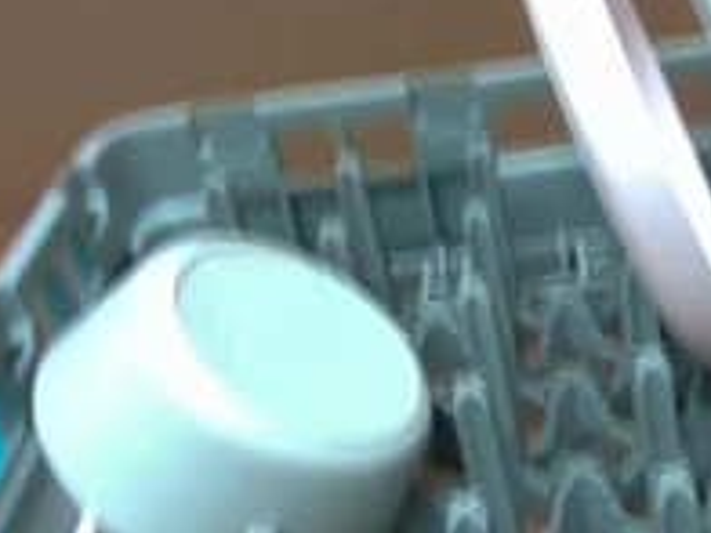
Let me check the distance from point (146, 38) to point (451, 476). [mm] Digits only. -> 345
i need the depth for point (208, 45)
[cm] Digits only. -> 67.1
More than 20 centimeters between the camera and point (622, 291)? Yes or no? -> Yes
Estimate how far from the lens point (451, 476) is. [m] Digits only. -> 0.433
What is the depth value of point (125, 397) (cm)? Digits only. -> 34.1
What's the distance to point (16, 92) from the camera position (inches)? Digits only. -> 28.1
